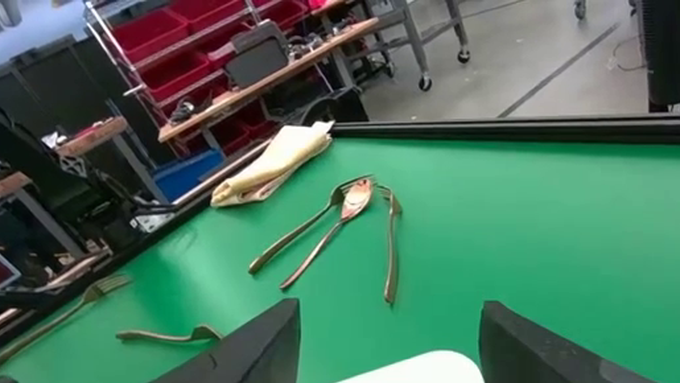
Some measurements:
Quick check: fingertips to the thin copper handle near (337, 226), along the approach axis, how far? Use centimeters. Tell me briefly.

Close to 33.4 cm.

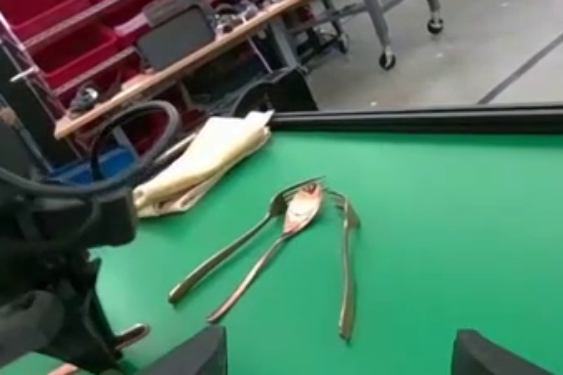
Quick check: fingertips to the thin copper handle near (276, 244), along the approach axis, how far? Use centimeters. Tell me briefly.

Close to 33.3 cm.

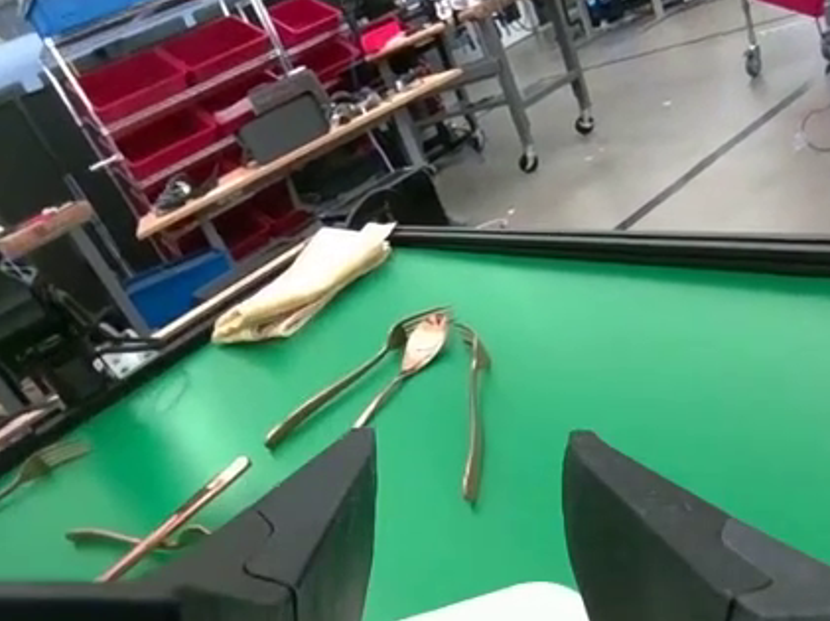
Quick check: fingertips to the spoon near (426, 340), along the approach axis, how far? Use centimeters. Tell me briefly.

Close to 35.9 cm.

